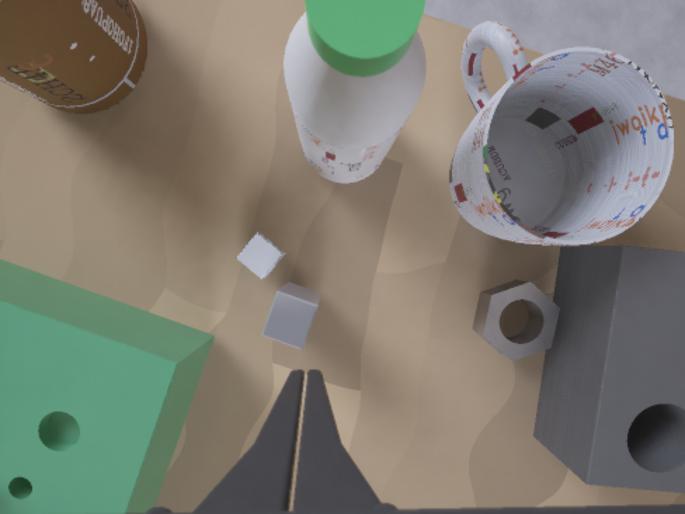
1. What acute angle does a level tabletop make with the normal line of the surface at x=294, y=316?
90°
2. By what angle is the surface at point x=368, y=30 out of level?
0°
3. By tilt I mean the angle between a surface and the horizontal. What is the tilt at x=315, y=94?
69°
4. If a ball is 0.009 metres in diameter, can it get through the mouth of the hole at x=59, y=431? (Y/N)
Y
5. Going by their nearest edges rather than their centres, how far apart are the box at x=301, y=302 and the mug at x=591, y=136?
0.086 metres
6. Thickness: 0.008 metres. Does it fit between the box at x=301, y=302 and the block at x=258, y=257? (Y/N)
Y
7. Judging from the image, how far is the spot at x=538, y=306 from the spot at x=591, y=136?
0.091 metres
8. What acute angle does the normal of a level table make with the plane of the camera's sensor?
88°
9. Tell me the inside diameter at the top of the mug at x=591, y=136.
0.075 metres
